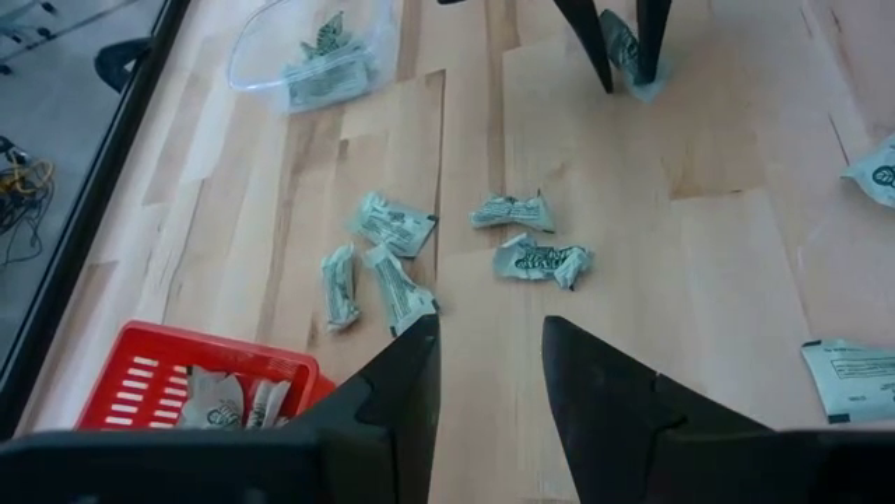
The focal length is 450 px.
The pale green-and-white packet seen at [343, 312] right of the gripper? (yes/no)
no

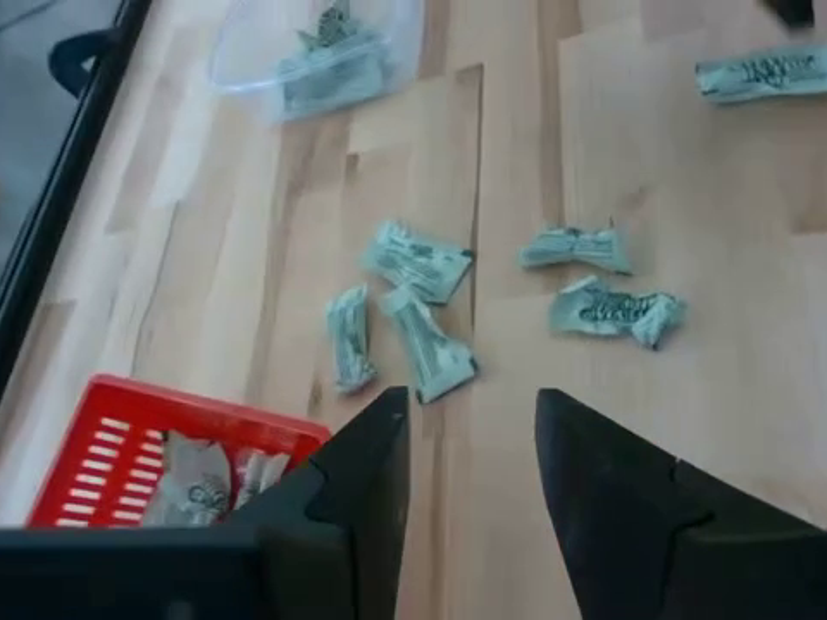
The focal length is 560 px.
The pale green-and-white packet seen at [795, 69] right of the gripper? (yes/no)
yes

